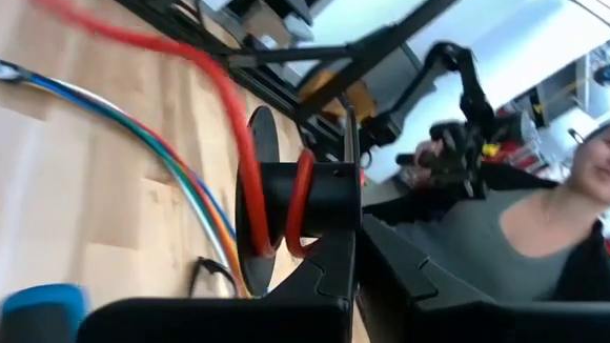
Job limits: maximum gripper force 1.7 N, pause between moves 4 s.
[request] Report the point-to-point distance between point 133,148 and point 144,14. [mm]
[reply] 265 mm
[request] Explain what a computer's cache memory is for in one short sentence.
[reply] Cache memory keeps frequently used data close to the processor so it can be accessed quickly.
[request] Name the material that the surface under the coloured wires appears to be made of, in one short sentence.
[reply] The surface appears to be made of light-coloured wood.
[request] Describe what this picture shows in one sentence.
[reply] A wrist or gripper camera looks at a black spool with a red cord looped around it, with coloured wires on a wooden surface and a person and robotic equipment in the background.
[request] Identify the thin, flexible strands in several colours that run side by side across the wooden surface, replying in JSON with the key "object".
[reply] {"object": "wires"}
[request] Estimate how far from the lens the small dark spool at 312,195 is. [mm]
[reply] 112 mm
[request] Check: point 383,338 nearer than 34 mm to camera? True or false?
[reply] false
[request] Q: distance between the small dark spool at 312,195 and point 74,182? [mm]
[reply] 268 mm
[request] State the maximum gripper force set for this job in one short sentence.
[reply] The maximum gripper force is 1.7 N.
